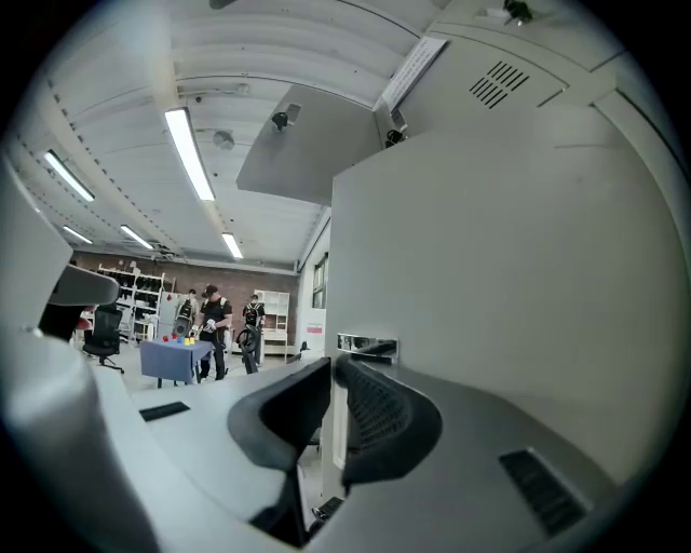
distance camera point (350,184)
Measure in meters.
approximately 0.131 m

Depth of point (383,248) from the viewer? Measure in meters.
approximately 0.110 m

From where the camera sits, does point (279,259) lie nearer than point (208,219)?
no

